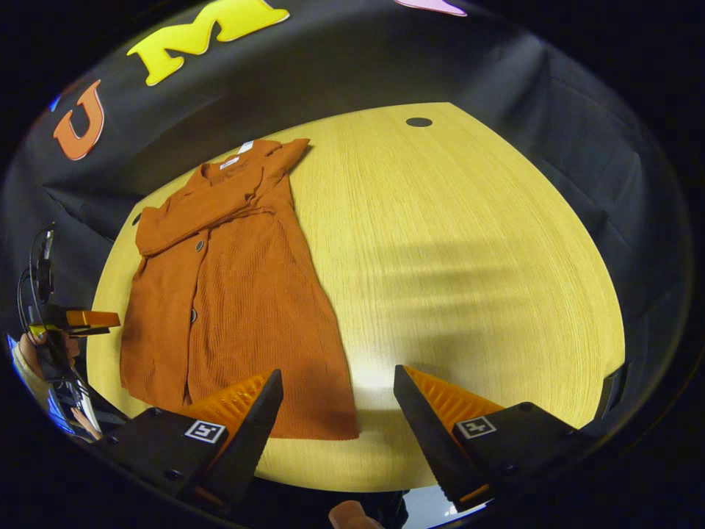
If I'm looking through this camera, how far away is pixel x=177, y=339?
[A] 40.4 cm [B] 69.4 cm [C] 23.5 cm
[C] 23.5 cm

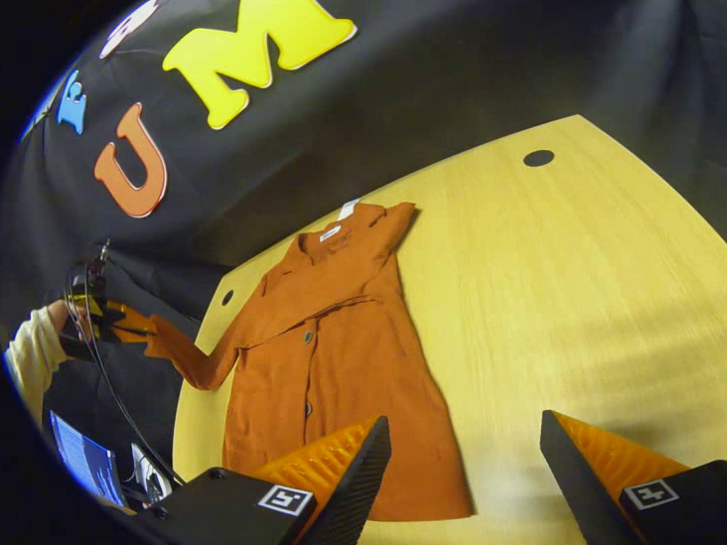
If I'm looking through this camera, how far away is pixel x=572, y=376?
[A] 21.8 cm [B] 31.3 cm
[A] 21.8 cm

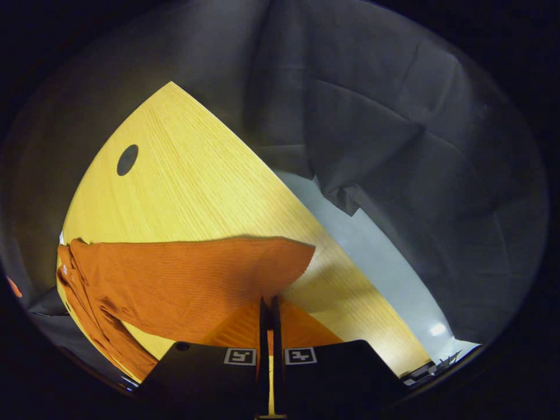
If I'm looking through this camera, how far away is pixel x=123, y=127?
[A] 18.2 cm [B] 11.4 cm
[A] 18.2 cm

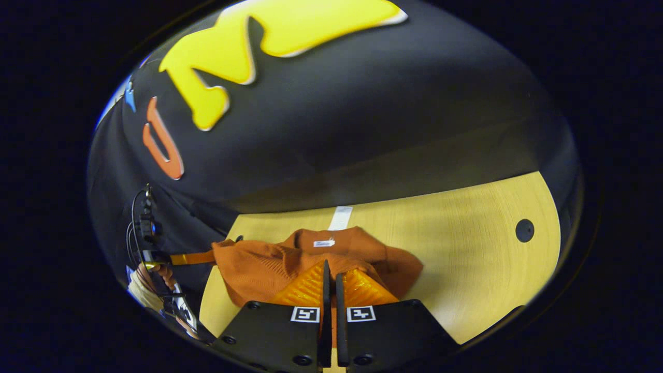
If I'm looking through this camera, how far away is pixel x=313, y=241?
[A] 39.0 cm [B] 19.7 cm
[A] 39.0 cm

